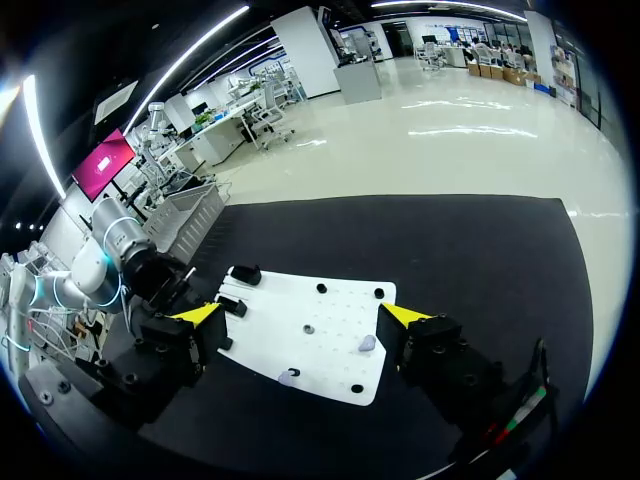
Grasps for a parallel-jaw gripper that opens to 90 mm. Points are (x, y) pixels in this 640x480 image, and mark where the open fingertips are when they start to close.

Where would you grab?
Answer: [[249, 294], [253, 263]]

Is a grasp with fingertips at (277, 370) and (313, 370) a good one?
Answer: Yes

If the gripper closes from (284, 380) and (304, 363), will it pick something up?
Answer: No

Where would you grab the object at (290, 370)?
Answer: [[281, 370], [307, 373]]

